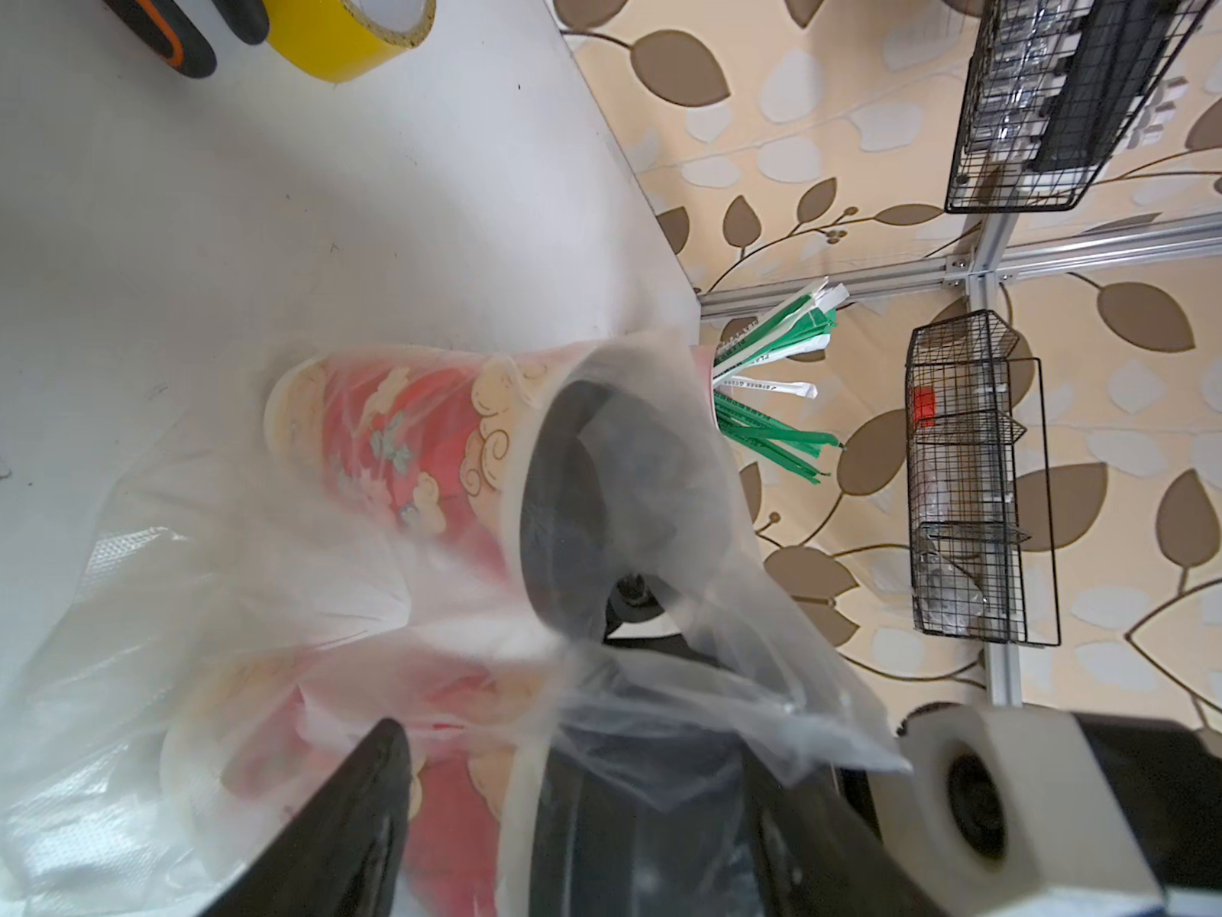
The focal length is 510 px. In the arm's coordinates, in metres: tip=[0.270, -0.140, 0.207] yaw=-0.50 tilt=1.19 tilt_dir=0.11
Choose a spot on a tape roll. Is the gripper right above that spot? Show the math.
Tape roll: at (334, 36)
Where the gripper would land: (95, 635)
Error right in the picture ≈ 0.052 m
Error up in the picture ≈ 0.239 m
Picture right, in the arm's axes = (cos(yaw), sin(yaw)) = (cos(-0.50), sin(-0.50)) = (0.878, -0.479)
Picture up, in the arm's axes = (-sin(yaw), cos(yaw)) = (0.479, 0.878)
Move = error right × picture right + error up × picture up = 0.052 × (0.878, -0.479) + 0.239 × (0.479, 0.878) = (0.160, 0.185) m
Goal = tip + move = (0.270, -0.140) + (0.160, 0.185) = (0.430, 0.045) m
Length of the move = √(0.160² + 0.185²) = 0.245 m
Lined up (within 0.02 m)? 0.245 ≥ 0.02, so no
